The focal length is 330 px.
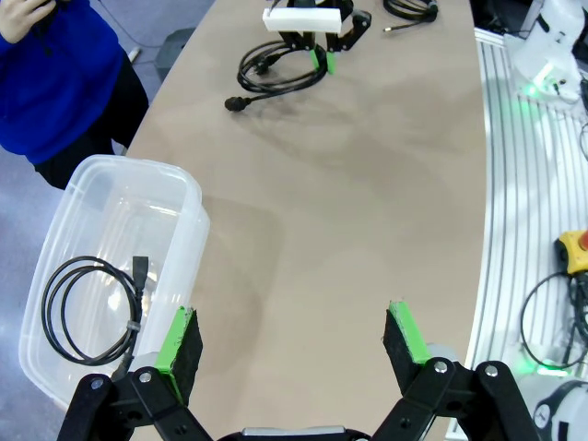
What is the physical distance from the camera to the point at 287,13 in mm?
303

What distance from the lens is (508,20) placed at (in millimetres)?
1626

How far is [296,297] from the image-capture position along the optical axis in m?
0.428

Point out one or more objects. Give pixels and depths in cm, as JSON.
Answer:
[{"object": "bin", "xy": [188, 197], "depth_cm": 36.7}]

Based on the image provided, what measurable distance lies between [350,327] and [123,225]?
1.218 feet

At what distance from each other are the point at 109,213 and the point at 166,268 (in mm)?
216

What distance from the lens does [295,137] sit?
0.509 meters

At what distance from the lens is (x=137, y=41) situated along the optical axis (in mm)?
1968

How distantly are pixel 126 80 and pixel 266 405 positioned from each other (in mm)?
830

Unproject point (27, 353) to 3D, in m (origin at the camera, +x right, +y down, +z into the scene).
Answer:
(-0.366, 0.180, 0.326)

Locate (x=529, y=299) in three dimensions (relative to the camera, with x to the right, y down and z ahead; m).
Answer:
(0.449, 0.148, 0.514)

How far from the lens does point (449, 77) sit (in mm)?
523

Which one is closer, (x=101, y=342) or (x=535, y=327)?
(x=101, y=342)

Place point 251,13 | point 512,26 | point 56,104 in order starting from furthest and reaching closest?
point 512,26 > point 251,13 > point 56,104

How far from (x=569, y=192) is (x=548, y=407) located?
479mm

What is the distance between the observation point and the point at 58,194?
163.4 centimetres

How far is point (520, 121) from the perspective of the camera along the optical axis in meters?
0.639

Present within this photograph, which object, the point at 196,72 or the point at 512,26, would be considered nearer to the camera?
the point at 196,72
